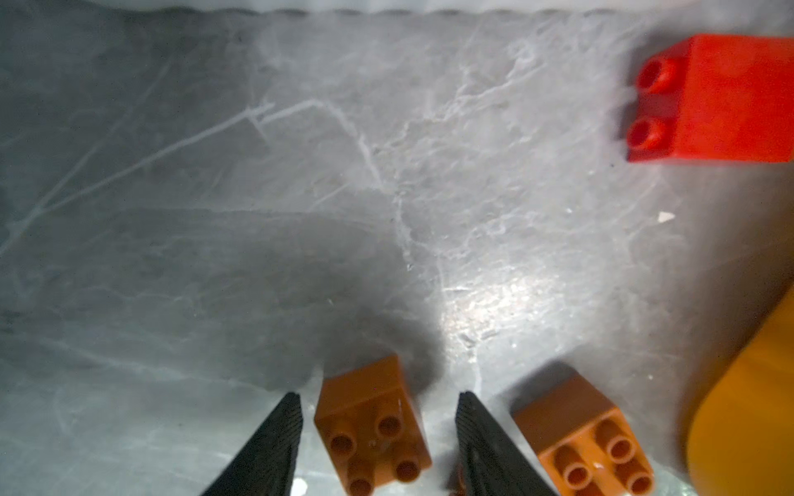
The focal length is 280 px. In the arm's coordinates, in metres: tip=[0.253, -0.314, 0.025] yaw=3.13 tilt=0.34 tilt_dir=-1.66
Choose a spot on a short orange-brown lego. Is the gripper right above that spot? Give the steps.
Short orange-brown lego: pixel (371, 429)
Where the gripper would land: (380, 410)
Offset right in the picture ~ -0.003 m
Offset up in the picture ~ -0.002 m
Picture right, in the arm's axes = (cos(yaw), sin(yaw)) = (cos(3.13), sin(3.13)) = (-1.000, 0.012)
Picture up, in the arm's axes = (-sin(yaw), cos(yaw)) = (-0.012, -1.000)
Move = offset right * picture right + offset up * picture up = -0.003 * (-1.000, 0.012) + (-0.002) * (-0.012, -1.000) = (0.003, 0.002) m
Target = tip + move = (0.253, -0.314) + (0.003, 0.002) = (0.256, -0.312) m
Distance to move = sqrt(0.003**2 + 0.002**2) = 0.004 m
Lined up (within 0.02 m)? 0.004 < 0.02, so yes
